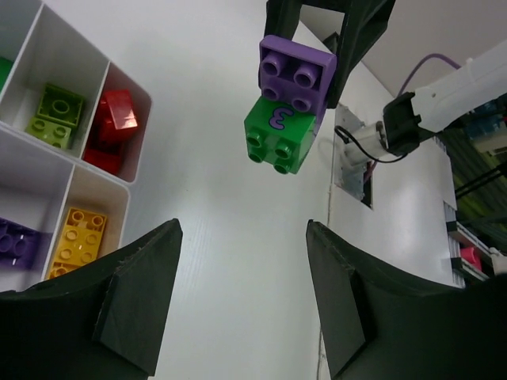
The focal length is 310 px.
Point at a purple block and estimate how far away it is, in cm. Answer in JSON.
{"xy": [20, 241], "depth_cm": 24.0}
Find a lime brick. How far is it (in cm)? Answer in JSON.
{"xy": [279, 132], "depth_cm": 15.1}
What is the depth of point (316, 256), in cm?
12.9
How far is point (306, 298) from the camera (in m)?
0.45
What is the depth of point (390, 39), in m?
0.72
